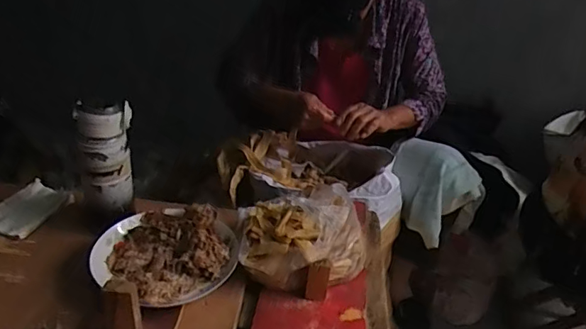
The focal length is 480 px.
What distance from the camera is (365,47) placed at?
109.6 cm

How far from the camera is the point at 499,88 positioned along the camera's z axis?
4.954 ft

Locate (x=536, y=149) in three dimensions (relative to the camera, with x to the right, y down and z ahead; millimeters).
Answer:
(756, -47, 1490)

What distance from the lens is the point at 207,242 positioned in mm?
747

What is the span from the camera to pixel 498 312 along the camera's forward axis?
133.7cm

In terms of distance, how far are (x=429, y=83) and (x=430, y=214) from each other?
322 mm

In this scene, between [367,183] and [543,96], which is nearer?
[367,183]

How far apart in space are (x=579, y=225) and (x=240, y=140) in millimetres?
769

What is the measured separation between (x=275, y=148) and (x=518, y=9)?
2.696ft

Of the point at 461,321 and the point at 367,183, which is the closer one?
the point at 367,183

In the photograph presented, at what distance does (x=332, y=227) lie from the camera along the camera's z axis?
73.9 cm

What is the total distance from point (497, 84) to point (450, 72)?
148mm

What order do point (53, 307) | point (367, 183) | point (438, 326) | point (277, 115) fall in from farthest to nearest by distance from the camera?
1. point (438, 326)
2. point (277, 115)
3. point (367, 183)
4. point (53, 307)

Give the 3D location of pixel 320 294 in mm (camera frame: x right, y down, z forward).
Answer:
(43, 203, 750)

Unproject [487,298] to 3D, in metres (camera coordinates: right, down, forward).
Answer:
(0.548, 0.378, 1.357)

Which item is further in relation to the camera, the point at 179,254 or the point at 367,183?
the point at 367,183

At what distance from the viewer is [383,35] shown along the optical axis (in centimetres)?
110.9

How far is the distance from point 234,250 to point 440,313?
79.7 centimetres

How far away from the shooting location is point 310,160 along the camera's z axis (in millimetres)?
1219

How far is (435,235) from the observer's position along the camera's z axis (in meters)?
1.09

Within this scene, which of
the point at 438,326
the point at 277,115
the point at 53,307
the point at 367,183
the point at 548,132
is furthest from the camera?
the point at 548,132

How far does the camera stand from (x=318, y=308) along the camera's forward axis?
0.74m

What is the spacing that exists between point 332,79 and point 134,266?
635 mm
